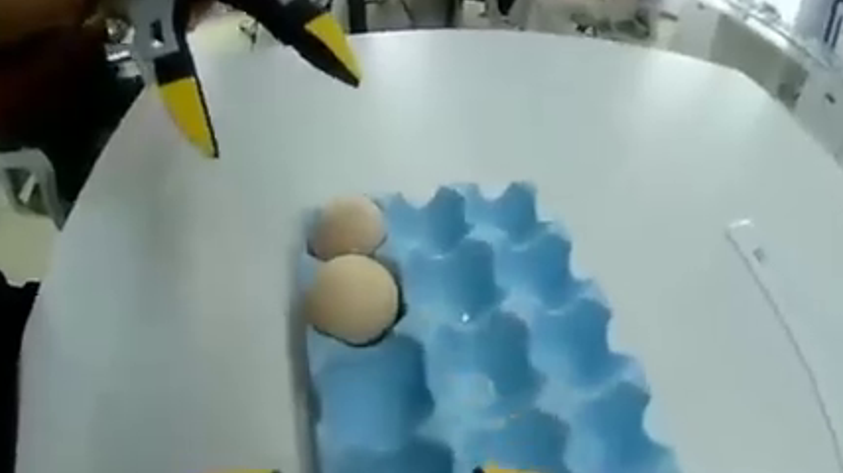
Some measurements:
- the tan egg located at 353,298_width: 0.038m
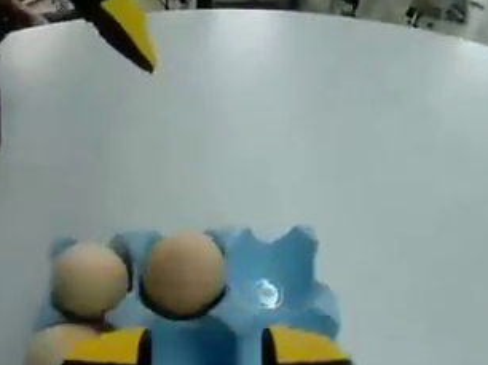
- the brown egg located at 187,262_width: 0.035m
